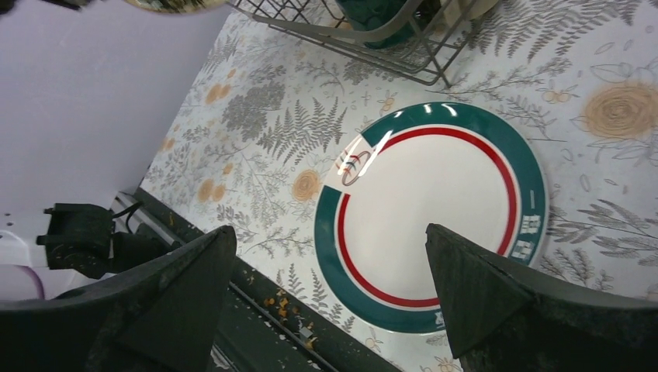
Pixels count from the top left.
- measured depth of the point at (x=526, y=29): 29.8 centimeters
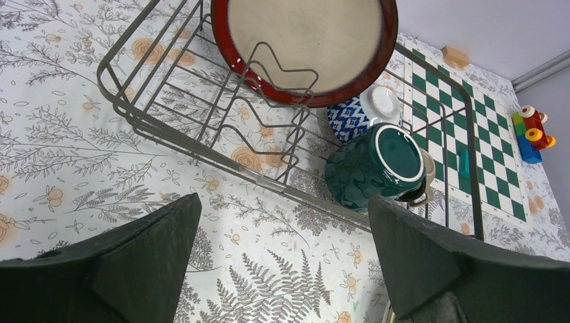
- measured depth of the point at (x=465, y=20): 60.1 centimeters
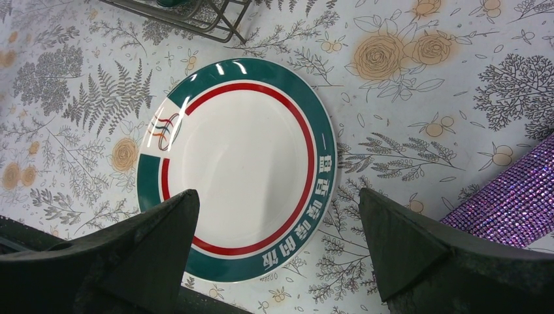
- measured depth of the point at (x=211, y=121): 28.3 centimeters
